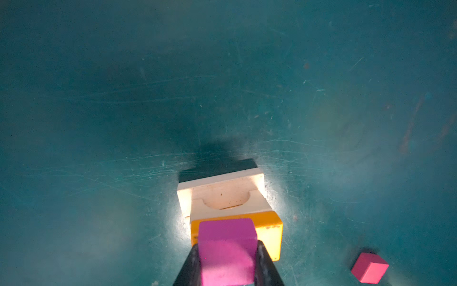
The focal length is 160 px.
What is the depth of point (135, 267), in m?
0.162
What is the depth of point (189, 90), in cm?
12.5
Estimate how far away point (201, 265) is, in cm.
8.2
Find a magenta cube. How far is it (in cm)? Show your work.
Position in the image: (226, 247)
Opposite edges: (198, 254), (256, 251)
Size in pixels = sqrt((256 - 198)^2 + (254 - 251)^2) = 58 px
True size ≈ 3.0 cm
Depth = focal length * true size / size in pixels = 160 * 3.0 / 58 = 8.3 cm
